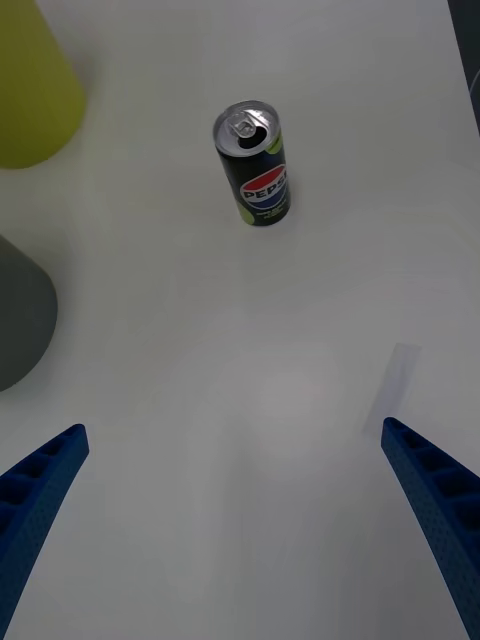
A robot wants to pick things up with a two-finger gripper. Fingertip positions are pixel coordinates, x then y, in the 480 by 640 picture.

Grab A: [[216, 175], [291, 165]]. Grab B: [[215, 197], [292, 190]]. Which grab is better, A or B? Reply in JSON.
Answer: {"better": "A", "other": "slips"}

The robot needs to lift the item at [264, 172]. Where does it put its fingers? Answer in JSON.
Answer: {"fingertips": [[210, 168], [296, 140]]}

